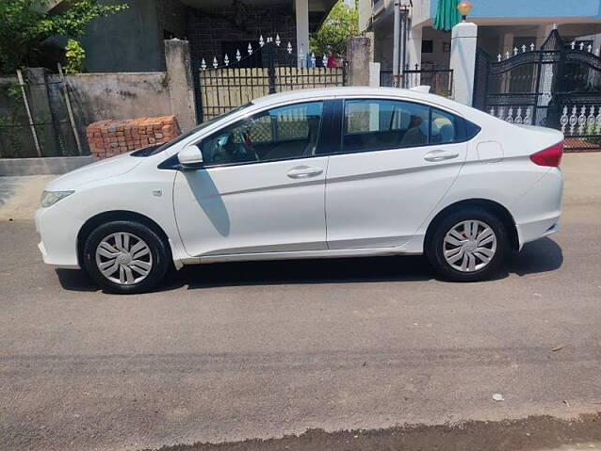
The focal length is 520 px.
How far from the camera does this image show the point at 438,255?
4.66m

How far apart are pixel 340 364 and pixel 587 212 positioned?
17.7ft

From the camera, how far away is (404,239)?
15.3 feet

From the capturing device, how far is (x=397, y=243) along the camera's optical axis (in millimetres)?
4664

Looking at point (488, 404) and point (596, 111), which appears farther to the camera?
point (596, 111)

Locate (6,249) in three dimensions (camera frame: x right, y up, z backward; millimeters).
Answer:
(-3524, -282, -6207)

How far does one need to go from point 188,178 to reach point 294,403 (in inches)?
86.5

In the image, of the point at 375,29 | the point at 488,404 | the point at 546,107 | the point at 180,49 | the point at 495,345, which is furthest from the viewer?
the point at 375,29

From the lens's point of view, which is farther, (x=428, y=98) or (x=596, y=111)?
(x=596, y=111)

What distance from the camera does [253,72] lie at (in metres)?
9.90

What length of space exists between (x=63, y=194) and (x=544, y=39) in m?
16.0

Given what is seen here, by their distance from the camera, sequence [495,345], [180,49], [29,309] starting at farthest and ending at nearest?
[180,49], [29,309], [495,345]

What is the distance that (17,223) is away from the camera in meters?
7.40

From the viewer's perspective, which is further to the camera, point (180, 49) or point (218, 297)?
point (180, 49)

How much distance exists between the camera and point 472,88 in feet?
34.5

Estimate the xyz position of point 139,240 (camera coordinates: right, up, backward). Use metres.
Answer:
(-1.41, -0.13, -4.54)

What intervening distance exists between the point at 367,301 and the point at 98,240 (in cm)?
240

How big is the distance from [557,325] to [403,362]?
1.33 meters

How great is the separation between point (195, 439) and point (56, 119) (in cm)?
909

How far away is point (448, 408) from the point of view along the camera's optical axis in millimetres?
3009

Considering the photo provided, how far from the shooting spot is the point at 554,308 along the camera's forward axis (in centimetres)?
420

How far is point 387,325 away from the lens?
157 inches

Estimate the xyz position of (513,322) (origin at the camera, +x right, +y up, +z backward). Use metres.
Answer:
(1.63, -0.74, -3.97)
